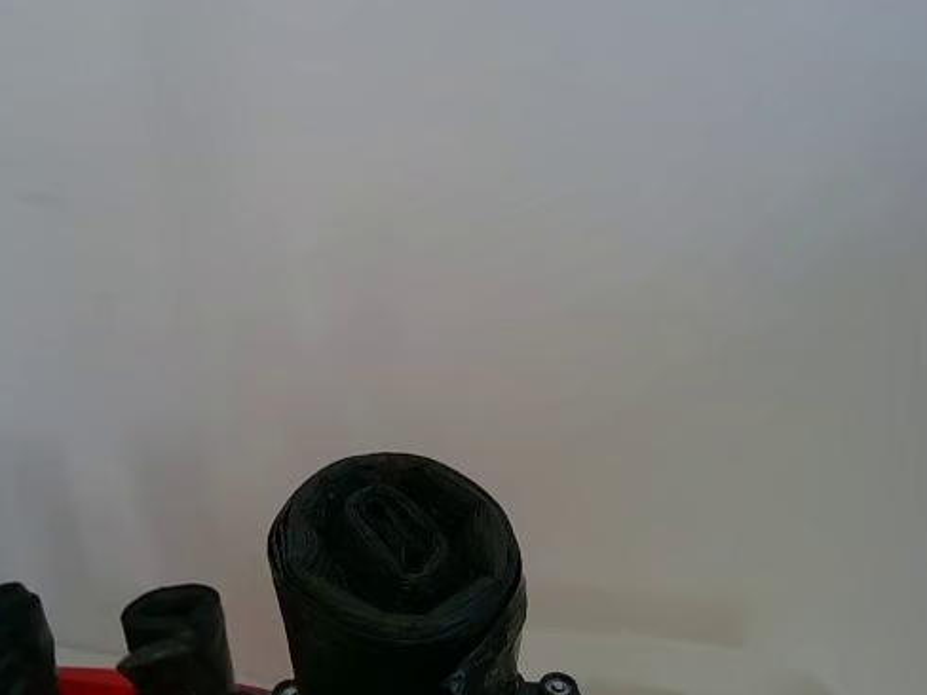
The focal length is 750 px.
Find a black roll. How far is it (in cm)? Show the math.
Position in the image: (392, 555)
Opposite edges: (289, 645), (526, 606)
Span in the image = sqrt((526 - 289)**2 + (645 - 606)**2) = 240 px
Physical span ~ 3.8 cm
Depth = focal length * physical span / span in the image = 750 * 3.8 / 240 = 11.9 cm
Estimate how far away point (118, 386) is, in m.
0.50
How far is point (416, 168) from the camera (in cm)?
40.9
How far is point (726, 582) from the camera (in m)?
0.44
